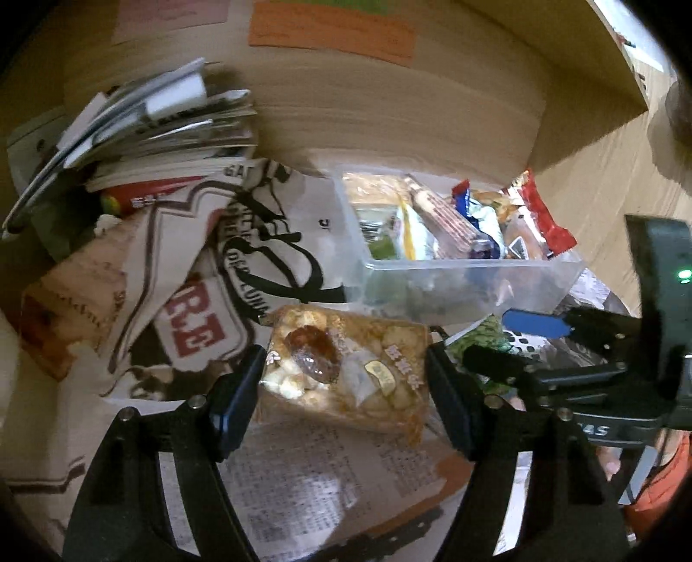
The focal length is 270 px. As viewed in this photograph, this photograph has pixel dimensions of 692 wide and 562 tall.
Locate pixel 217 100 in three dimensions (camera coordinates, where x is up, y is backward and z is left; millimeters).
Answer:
(145, -163, 105)

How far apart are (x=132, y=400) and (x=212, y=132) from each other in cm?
20.7

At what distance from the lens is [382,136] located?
0.328 metres

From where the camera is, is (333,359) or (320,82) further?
(320,82)

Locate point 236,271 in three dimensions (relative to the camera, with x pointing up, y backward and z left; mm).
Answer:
(6, -209, 91)

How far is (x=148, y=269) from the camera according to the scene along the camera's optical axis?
16.9 cm

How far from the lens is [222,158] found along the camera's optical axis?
0.193 m

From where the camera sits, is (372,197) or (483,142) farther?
(483,142)

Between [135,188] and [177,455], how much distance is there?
0.787 feet

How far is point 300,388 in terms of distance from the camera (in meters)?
0.096

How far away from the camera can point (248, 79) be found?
0.225 m

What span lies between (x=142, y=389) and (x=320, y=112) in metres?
0.334

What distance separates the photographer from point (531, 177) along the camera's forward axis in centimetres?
24.1

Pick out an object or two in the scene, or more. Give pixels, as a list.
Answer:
- clear plastic bin (471, 280)

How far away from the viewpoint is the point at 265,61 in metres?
0.216

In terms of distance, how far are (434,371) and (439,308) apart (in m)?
0.098

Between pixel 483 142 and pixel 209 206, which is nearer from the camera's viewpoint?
pixel 209 206

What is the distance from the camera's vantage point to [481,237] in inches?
6.70
